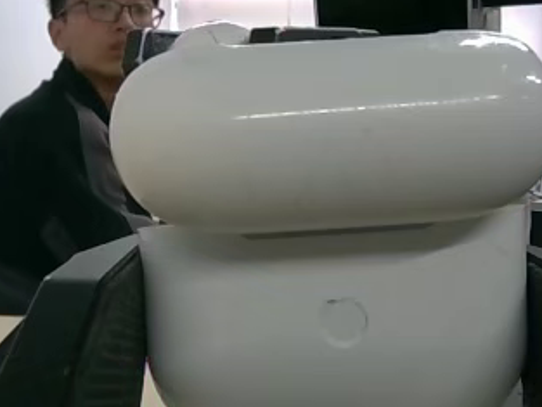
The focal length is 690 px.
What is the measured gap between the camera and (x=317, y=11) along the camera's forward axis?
18.8 centimetres

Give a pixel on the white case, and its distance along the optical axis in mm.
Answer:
(336, 255), 86 mm

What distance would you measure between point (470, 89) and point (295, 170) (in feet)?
0.07

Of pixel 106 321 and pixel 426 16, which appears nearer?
pixel 106 321

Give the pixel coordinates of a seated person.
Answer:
(73, 156)

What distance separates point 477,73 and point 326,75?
17 millimetres

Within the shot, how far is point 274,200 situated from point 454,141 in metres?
0.02

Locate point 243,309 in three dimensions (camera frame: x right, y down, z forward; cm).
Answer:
(-0.4, 1.3, 8.7)

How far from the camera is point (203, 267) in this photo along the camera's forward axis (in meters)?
0.09

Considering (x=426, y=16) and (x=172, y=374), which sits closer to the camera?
(x=172, y=374)

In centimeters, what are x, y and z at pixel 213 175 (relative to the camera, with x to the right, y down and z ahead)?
(-0.6, -0.3, 7.8)

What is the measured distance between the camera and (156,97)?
3.21 inches

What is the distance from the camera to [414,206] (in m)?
0.08

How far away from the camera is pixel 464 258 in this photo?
0.09 metres

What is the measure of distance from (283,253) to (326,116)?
0.064ft

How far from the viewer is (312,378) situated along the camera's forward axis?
0.285 ft

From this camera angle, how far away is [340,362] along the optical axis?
0.283ft

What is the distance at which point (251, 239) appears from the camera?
87mm
